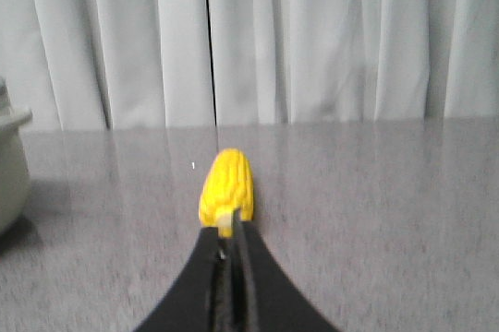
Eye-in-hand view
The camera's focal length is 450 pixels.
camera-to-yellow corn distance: 40.3 centimeters
